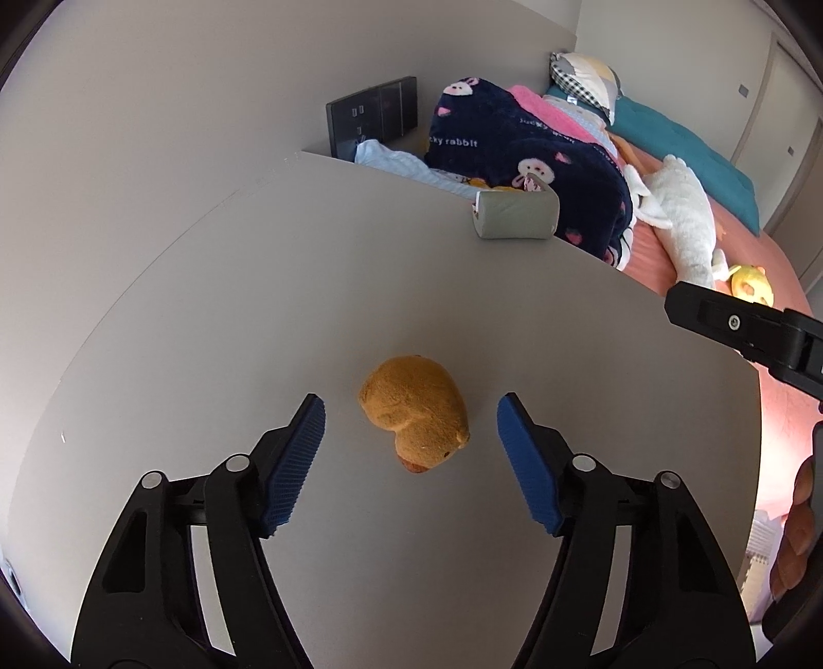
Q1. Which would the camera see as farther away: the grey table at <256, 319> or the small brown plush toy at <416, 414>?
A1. grey table

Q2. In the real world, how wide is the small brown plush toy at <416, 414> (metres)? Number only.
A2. 0.044

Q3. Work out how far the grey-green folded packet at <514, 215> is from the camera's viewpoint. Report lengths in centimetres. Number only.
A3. 18.7

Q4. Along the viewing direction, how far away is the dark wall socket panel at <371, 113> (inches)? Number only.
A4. 12.6

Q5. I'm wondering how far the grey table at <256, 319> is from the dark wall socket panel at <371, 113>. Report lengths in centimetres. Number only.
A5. 30.1

